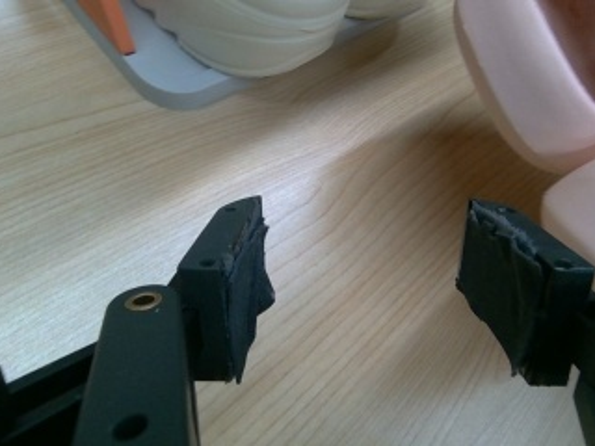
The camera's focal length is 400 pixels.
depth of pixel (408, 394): 17 centimeters
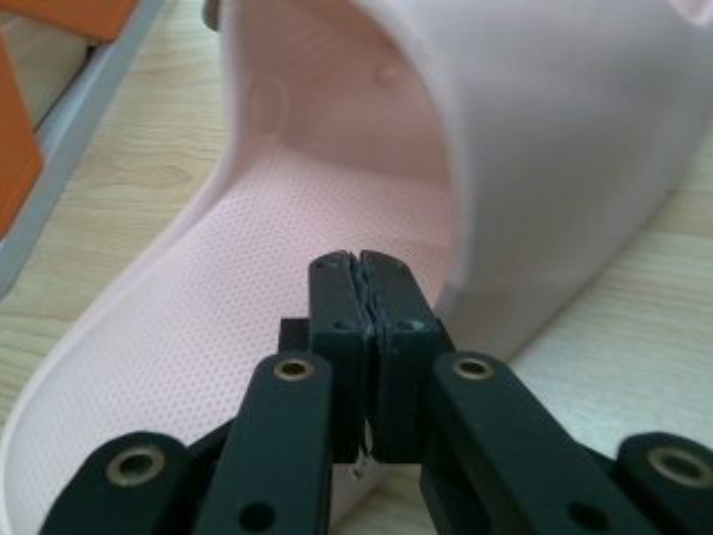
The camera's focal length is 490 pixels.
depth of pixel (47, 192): 19 centimeters
